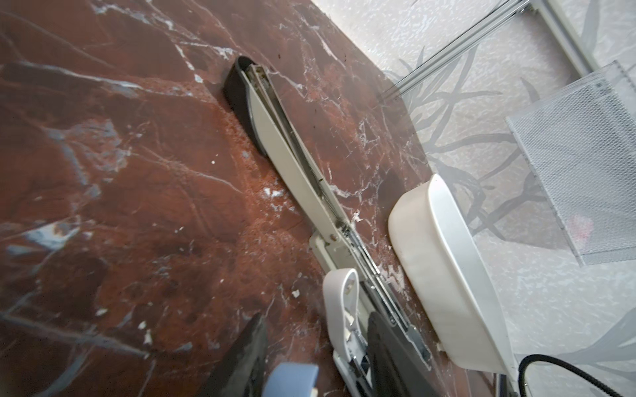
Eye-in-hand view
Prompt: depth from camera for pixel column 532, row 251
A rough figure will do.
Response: 59 cm or so.

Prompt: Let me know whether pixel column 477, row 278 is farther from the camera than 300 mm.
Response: Yes.

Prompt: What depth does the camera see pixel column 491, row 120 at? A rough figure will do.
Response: I'd estimate 64 cm.

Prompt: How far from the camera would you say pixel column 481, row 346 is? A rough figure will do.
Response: It's roughly 26 cm from the lens.

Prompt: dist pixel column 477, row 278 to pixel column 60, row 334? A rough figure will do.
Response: Looks like 48 cm.

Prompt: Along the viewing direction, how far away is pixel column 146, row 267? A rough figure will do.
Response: It's 10 cm away.

